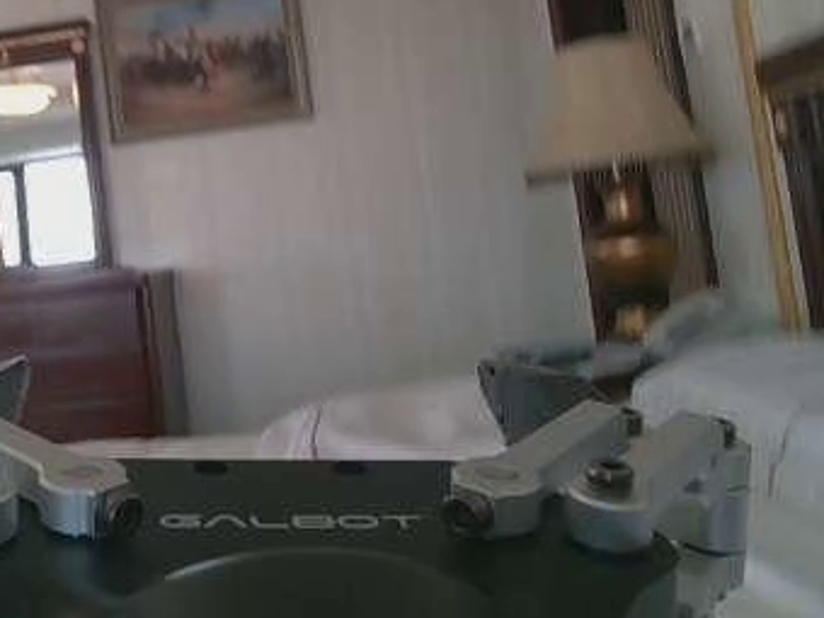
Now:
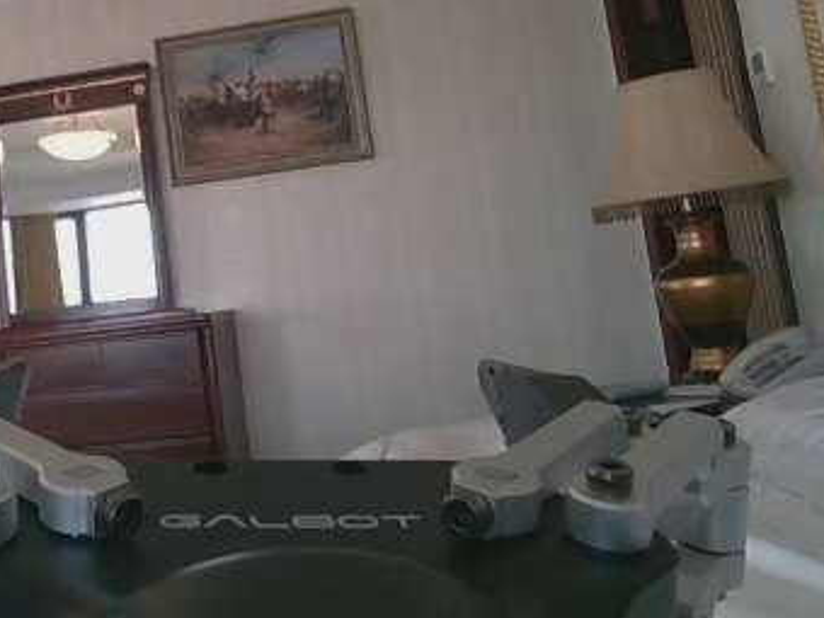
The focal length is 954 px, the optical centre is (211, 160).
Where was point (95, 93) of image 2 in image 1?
[33, 49]
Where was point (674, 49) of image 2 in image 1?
[609, 14]
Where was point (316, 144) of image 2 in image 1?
[256, 103]
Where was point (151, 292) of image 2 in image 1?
[89, 251]
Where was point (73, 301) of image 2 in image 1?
[12, 260]
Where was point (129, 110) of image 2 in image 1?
[68, 66]
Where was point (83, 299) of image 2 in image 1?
[21, 258]
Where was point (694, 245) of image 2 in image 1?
[622, 209]
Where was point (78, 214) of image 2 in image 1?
[16, 168]
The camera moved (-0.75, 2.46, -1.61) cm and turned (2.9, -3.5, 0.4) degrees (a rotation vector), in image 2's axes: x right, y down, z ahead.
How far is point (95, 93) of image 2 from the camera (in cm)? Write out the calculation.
Same point in image 1: (33, 49)
Lens distortion: small
Corrected for the turn = (33, 49) rotated by (-2.9, 3.5, -0.4) degrees = (93, 100)
Parallax in y = 100 - 93 = 7 px, too small to triangulate
Depth by eye: about 367.9 cm
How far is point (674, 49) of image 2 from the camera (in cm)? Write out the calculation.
Same point in image 1: (609, 14)
Lens distortion: small
Corrected for the turn = (609, 14) rotated by (-2.9, 3.5, -0.4) degrees = (675, 57)
Parallax in y = 57 - 49 = 8 px, too small to triangulate
Depth by eye: about 311.5 cm
